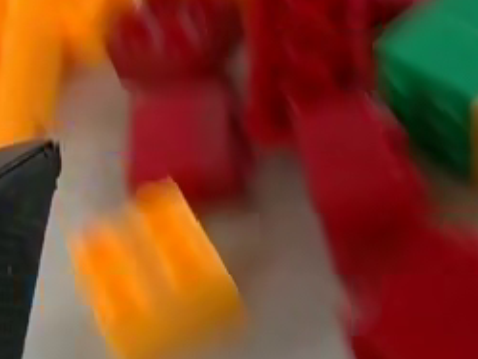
Input: How wide does the hand have to open to take the yellow-orange brick at (158, 288) (cm)? Digits only.
Output: 2.8
